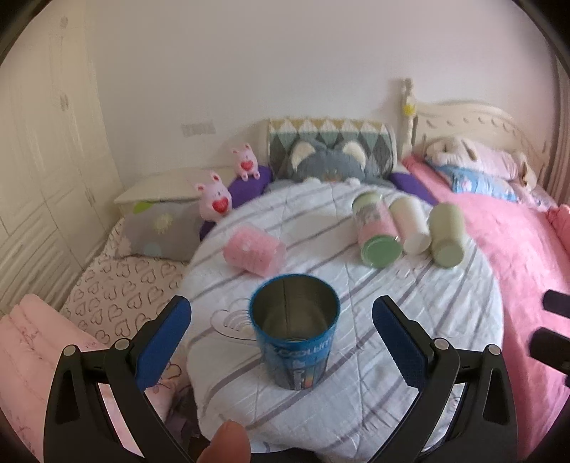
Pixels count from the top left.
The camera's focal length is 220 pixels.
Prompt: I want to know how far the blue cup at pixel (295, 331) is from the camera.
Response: About 199 mm

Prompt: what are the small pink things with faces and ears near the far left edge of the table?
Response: They look like little pink animal toys, maybe pigs or bunnies.

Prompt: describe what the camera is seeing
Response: A bedroom with a glossy patterned table in the middle holding cups, bottle-like containers and pink toys, a bed with pink bedding on the right, and dark gripper fingers at the bottom.

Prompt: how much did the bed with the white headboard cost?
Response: Can't tell, nothing in the photo shows its price.

